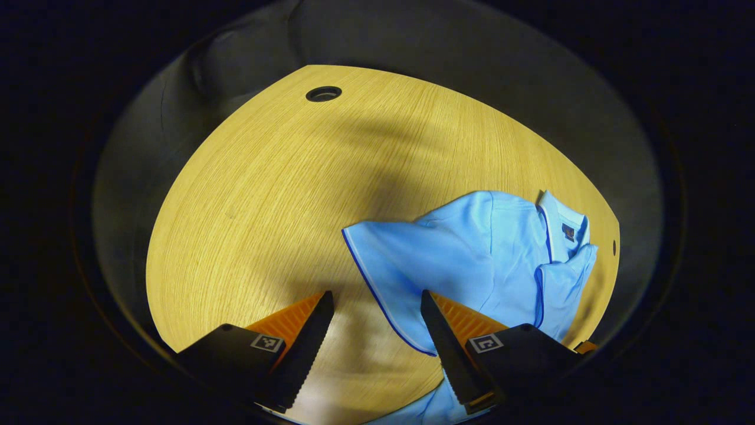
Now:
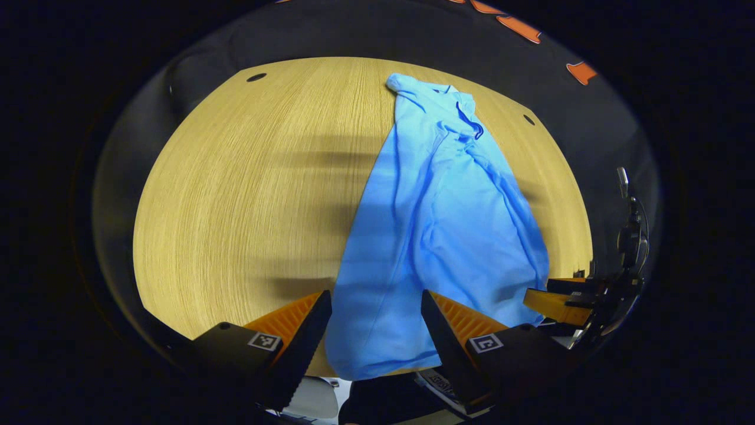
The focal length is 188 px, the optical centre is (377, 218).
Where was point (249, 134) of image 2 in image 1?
[305, 266]
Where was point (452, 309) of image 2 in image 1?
on the gripper
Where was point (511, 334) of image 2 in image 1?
on the gripper
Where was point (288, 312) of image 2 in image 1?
on the gripper
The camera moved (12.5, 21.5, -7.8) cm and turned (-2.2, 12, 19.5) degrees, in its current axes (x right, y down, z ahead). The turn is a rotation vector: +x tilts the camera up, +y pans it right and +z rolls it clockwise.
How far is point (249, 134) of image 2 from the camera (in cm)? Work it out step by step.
Match in image 1: (305, 266)
Lens distortion: too large to triangulate
Depth by eye ≈ 21.8 cm
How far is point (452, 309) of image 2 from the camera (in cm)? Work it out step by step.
Match in image 1: it moves with the camera, so can't triangulate
Depth by eye ≈ 11.2 cm
